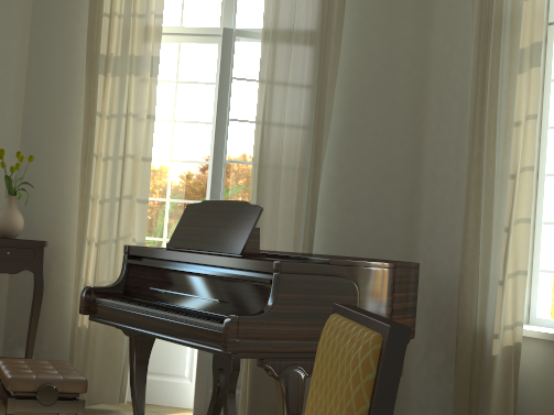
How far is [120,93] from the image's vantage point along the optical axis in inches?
262

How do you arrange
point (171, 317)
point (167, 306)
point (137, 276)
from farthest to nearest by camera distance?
point (137, 276) > point (167, 306) > point (171, 317)

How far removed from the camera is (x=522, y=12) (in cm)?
561

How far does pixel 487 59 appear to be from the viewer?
5.88m

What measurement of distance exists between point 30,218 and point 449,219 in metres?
2.93

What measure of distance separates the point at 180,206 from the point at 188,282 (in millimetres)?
2136

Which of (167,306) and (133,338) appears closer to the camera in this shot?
(167,306)

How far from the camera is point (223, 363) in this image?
16.7ft

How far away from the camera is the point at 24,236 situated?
6.90m

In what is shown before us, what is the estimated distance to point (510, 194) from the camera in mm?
5532

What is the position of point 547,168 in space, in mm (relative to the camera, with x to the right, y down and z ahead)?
(1633, -235, 6069)

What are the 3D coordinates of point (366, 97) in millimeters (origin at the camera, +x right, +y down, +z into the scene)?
(592, -737, 6589)

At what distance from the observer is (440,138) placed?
251 inches

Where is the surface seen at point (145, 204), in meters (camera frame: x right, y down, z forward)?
(-0.89, -0.02, 6.60)

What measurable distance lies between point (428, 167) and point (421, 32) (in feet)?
3.00

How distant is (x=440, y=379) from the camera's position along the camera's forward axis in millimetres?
6203

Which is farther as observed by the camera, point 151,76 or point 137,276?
point 151,76

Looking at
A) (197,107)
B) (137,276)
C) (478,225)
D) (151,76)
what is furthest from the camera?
(197,107)

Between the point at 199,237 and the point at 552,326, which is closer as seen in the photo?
the point at 199,237

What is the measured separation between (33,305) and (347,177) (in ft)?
7.70

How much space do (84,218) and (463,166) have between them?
257 cm

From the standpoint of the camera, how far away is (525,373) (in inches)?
224

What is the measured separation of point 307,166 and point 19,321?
2352mm
